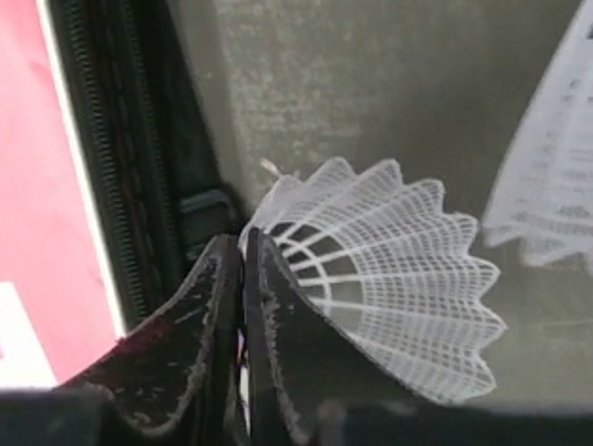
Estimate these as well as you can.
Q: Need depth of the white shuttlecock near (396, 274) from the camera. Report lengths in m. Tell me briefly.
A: The depth of the white shuttlecock near (396, 274) is 0.173 metres.
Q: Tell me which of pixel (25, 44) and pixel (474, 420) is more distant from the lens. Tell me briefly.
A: Of the pair pixel (25, 44) and pixel (474, 420), the one farther out is pixel (25, 44).
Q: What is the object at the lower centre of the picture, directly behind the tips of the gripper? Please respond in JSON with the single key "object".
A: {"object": "shuttlecock"}
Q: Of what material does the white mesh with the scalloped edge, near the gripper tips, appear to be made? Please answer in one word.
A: Plastic
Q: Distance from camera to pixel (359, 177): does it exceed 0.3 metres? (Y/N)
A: N.
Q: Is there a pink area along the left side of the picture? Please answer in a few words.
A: Yes, there is.
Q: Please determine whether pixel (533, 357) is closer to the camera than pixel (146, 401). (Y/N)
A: N.
